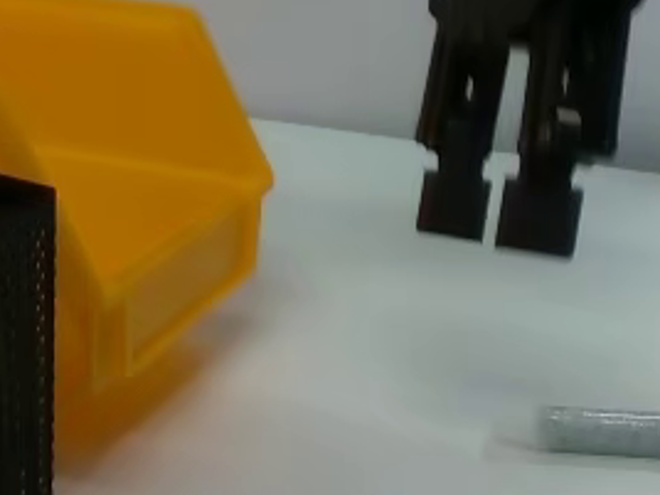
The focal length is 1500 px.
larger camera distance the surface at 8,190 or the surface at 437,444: surface at 437,444
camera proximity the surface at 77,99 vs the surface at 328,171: surface at 77,99
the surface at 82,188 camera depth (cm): 56.6
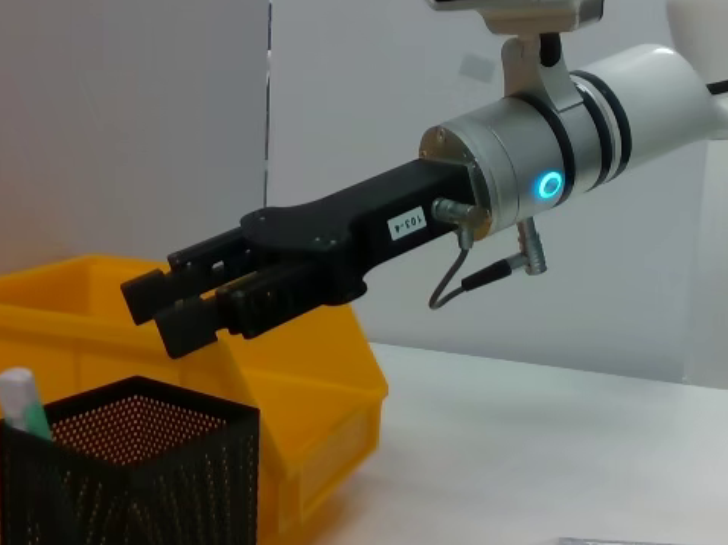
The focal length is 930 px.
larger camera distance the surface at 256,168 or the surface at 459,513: surface at 256,168
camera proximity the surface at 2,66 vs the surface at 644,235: surface at 2,66
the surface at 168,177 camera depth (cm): 72.3
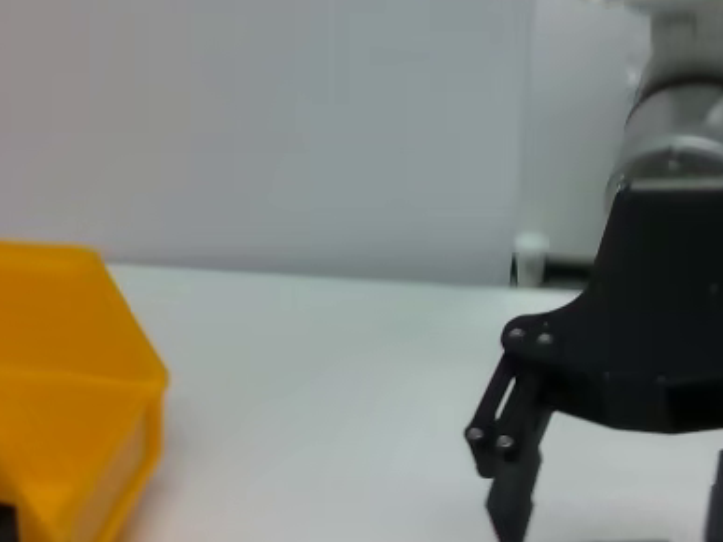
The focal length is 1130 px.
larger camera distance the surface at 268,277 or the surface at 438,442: surface at 268,277
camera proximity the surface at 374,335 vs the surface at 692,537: surface at 692,537
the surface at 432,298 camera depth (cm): 79.4
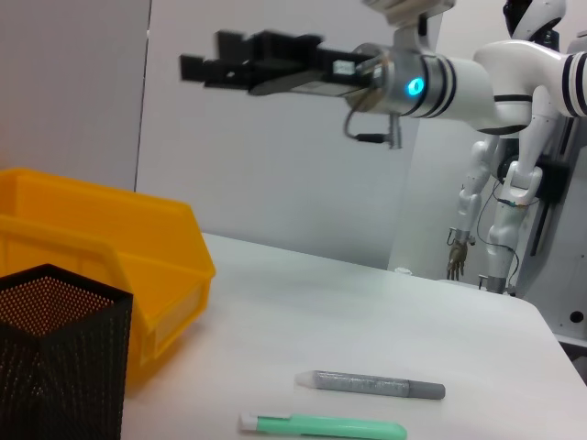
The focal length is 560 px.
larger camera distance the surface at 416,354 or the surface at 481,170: surface at 481,170
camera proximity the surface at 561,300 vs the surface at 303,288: surface at 303,288
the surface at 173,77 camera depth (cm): 80.5
